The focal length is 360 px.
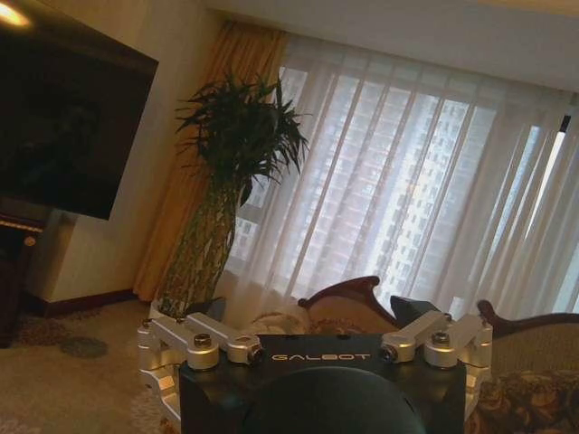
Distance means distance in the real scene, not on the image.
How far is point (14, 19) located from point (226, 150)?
1030 millimetres

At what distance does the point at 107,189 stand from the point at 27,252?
0.475m

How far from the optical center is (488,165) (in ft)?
7.564

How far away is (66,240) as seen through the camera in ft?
6.787

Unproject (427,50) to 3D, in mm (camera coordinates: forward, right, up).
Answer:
(2072, 809, 998)

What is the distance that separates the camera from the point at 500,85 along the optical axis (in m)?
2.306

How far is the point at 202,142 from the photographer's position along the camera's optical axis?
195.0cm

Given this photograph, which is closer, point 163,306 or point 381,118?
point 163,306

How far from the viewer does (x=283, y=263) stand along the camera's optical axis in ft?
8.503

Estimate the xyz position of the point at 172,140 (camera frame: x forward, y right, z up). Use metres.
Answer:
(2.576, -0.846, 0.578)

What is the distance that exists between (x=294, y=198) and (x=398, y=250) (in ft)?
2.667

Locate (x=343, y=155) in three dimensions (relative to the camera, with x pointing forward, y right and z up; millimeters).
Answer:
(2529, 382, 465)

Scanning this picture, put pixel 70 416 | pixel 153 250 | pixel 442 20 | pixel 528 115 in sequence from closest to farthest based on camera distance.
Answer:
pixel 70 416, pixel 442 20, pixel 528 115, pixel 153 250

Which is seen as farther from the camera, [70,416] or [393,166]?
[393,166]

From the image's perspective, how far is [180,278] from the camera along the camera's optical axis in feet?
6.263

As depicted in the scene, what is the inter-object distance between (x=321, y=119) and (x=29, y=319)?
7.259ft

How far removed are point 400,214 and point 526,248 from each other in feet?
2.632

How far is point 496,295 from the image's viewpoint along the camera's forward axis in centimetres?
224.2

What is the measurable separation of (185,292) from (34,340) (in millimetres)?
793

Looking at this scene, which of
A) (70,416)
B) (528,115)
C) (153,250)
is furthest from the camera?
(153,250)

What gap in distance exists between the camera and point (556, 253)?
2193mm

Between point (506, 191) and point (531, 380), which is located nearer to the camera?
point (531, 380)

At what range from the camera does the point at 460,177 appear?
2.340 m
